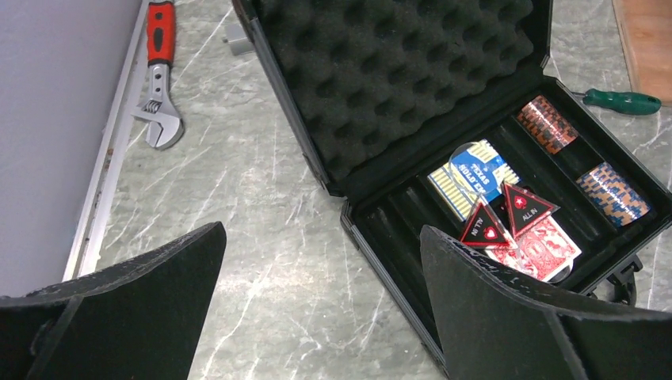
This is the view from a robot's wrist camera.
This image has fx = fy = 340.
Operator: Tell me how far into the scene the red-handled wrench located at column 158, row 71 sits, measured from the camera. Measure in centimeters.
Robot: 45.5 cm.
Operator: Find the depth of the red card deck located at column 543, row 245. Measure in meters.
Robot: The camera is 0.372 m from the red card deck located at column 543, row 245.
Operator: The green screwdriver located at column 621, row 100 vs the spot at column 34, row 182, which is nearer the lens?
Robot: Looks like the spot at column 34, row 182.
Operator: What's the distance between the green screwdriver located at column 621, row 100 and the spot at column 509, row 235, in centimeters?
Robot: Just about 26.4 cm.
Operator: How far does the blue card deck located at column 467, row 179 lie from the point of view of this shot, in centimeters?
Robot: About 39.3 cm.
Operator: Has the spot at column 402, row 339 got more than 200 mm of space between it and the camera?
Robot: yes
